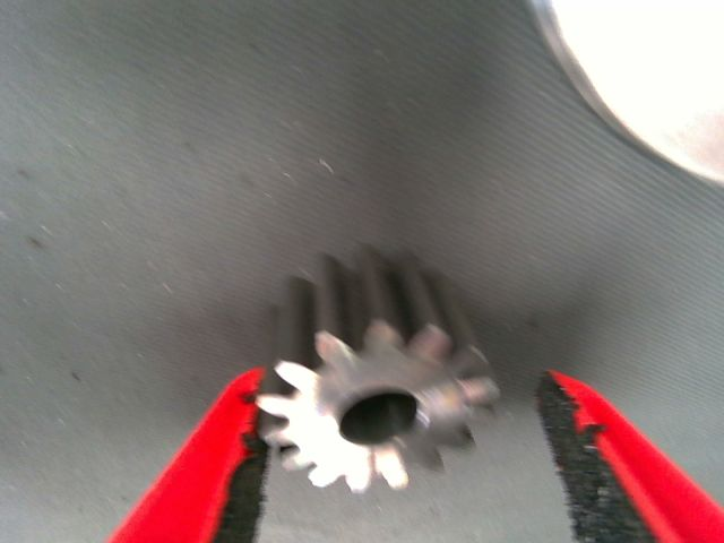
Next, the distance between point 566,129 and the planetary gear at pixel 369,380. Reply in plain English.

Just about 5.7 centimeters.

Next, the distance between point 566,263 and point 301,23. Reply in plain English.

Just about 7.0 centimeters.

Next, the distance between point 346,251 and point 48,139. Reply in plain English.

Just about 5.2 centimeters.

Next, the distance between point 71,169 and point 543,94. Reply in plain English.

Just about 8.0 centimeters.

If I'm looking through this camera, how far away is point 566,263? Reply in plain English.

I'd say 9.6 centimeters.

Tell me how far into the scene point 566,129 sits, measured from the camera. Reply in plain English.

The camera is 7.9 centimeters from point 566,129.

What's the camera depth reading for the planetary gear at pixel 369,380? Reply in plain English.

It's roughly 7.3 centimeters from the lens.

